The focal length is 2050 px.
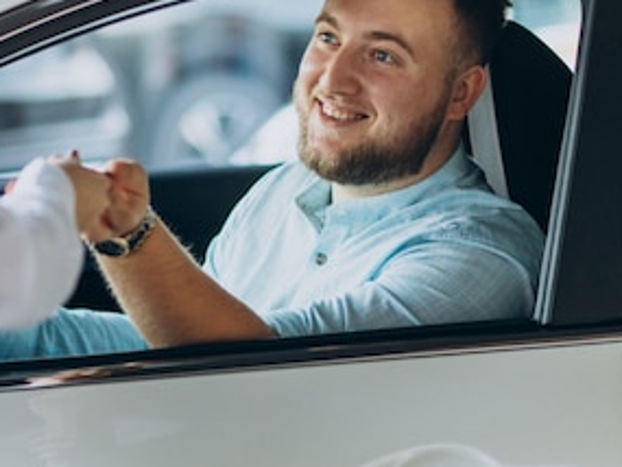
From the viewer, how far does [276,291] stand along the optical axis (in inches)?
125

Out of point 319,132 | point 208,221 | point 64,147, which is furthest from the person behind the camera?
point 64,147

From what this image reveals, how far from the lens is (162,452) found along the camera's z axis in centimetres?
235

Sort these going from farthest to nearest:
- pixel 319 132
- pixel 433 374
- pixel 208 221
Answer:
pixel 208 221, pixel 319 132, pixel 433 374

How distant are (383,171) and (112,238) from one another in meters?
0.68

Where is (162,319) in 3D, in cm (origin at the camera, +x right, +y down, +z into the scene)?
(-19, 11, 256)

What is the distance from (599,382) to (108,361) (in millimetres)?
581

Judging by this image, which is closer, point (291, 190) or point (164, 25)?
point (291, 190)

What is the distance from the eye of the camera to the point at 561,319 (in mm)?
2466

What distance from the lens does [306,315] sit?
2.64 meters

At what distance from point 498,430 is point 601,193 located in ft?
1.04

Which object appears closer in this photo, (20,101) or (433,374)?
(433,374)

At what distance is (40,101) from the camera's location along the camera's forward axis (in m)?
10.4

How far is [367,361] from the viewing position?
7.93ft

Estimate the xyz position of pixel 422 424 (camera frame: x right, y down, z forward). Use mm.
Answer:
(130, 224, 2408)

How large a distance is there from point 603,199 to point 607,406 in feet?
0.82

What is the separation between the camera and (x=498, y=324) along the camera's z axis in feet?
8.14

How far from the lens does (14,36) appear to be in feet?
7.79

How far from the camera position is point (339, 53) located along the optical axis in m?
3.07

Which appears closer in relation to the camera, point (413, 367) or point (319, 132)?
point (413, 367)

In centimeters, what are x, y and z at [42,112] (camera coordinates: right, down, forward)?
(-137, -62, 1038)

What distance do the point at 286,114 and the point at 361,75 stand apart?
1406 mm

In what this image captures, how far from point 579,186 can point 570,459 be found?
331 mm
